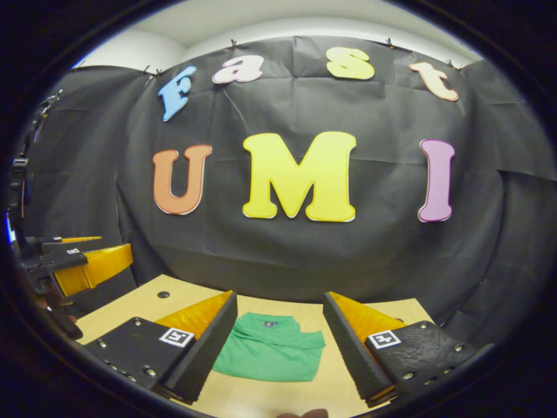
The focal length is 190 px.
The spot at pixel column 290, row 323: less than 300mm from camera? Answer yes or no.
no

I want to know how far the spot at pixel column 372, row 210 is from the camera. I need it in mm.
506mm

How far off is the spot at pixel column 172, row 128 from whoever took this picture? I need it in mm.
658mm

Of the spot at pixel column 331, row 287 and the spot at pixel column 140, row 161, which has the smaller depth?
the spot at pixel column 331, row 287

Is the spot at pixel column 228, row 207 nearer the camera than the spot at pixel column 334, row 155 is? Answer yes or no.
no

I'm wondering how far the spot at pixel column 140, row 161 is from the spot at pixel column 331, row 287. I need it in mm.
1018mm

